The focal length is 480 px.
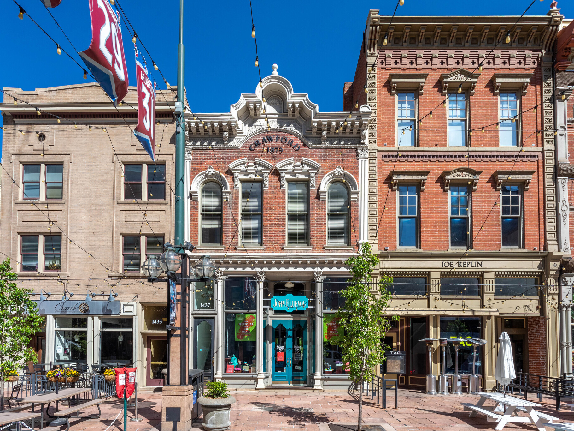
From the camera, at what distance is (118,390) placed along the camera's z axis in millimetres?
11387

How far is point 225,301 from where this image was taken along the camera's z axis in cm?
1786

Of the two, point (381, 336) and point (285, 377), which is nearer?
point (381, 336)

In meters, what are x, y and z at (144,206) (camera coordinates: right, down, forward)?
(-5.48, -0.36, 18.31)

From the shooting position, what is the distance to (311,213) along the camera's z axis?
18.0m

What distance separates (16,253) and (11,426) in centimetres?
903

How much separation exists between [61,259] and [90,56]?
1386cm

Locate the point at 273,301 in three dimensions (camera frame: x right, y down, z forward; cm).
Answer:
(-50, 319, 1778)

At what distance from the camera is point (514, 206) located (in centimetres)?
1833

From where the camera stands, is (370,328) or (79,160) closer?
(370,328)

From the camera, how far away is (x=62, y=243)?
59.7ft

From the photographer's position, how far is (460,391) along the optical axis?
17.2 metres

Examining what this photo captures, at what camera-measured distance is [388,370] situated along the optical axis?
1603 centimetres

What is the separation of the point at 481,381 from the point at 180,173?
13.5 meters

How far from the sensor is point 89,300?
1764cm

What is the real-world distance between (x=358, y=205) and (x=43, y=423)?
12.1 meters

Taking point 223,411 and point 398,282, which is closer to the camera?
point 223,411

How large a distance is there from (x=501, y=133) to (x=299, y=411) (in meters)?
12.9

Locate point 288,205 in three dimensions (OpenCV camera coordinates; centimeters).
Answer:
(6, -37, 1831)

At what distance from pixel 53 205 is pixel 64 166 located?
5.03ft

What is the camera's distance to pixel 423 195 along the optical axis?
59.9 ft
